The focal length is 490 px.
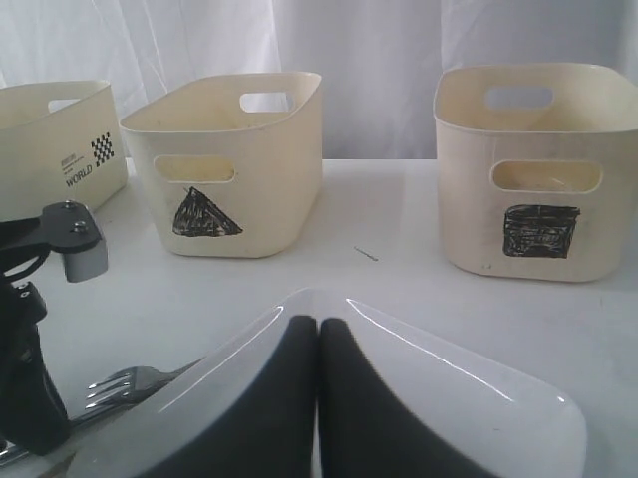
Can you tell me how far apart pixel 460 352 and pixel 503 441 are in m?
0.060

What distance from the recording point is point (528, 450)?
30.0 centimetres

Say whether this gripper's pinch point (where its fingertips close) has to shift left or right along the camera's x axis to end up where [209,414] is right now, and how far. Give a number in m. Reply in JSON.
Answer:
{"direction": "left", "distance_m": 0.074}

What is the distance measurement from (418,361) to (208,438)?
307mm

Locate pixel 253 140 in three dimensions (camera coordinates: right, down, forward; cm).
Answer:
(-5.7, -7.6, 44.0)

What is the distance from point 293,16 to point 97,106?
0.292 meters

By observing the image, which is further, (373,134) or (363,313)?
(373,134)

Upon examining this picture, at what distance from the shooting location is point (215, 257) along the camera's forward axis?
0.549 meters

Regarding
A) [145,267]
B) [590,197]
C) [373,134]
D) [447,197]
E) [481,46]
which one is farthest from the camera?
[373,134]

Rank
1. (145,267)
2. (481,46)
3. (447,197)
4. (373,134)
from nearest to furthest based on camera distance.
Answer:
(447,197), (145,267), (481,46), (373,134)

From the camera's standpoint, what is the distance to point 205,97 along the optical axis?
66.6 centimetres

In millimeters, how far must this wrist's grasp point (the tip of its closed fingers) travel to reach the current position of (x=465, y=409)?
249

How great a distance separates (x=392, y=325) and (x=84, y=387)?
246mm

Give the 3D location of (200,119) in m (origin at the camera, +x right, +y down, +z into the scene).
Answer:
(-0.156, -0.141, 0.657)

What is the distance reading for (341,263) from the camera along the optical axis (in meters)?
0.514

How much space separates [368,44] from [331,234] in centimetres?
29.3

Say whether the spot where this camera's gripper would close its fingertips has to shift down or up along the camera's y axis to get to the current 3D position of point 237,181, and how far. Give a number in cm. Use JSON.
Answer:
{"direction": "up", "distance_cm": 7.4}

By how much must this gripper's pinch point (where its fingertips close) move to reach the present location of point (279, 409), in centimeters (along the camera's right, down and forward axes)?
(-0.5, -0.3, -4.4)

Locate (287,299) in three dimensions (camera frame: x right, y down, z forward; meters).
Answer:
(-0.024, 0.060, 0.396)

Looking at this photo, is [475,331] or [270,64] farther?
[270,64]

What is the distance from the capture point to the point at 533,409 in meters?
0.312

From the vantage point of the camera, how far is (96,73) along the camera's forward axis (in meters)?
0.816

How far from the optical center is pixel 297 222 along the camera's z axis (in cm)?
55.9

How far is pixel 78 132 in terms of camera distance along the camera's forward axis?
610 millimetres

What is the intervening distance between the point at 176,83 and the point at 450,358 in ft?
2.082

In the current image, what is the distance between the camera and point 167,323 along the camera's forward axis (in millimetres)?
452
